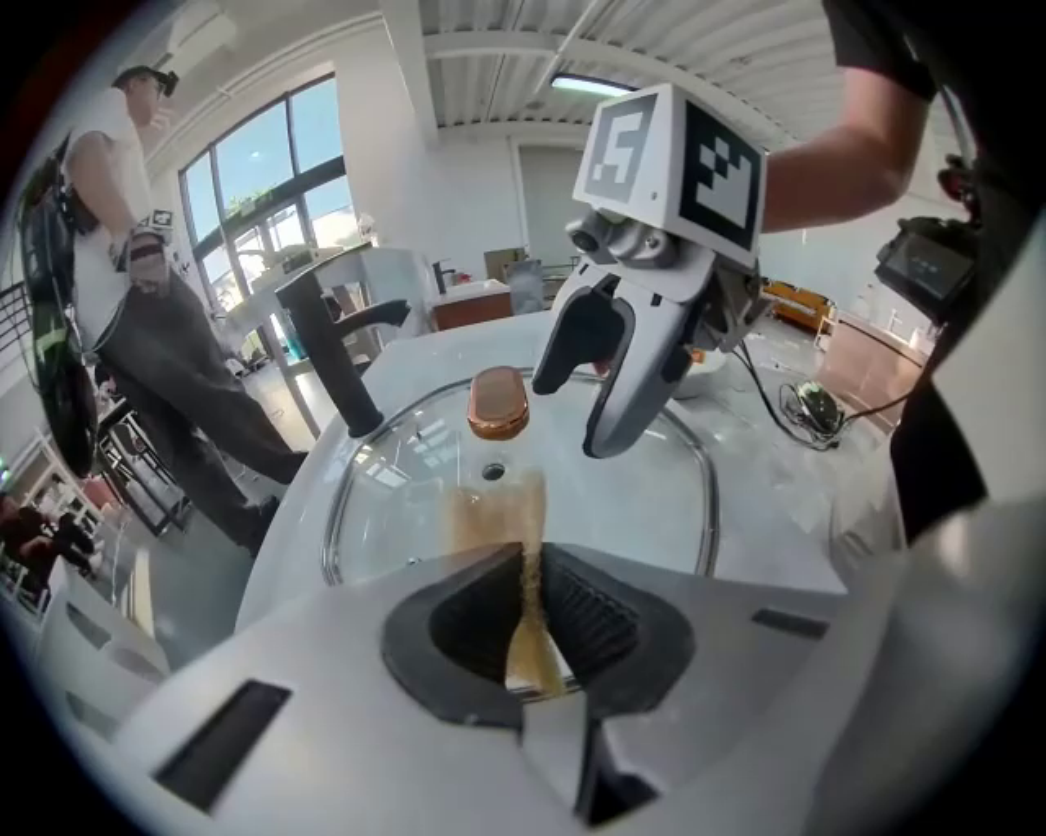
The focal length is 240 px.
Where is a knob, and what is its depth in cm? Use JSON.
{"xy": [497, 405], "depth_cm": 13.9}
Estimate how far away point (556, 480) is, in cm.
18.8
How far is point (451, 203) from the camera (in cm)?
269.4
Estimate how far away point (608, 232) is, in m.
0.113
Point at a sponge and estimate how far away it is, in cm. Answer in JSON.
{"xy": [499, 523], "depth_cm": 11.2}
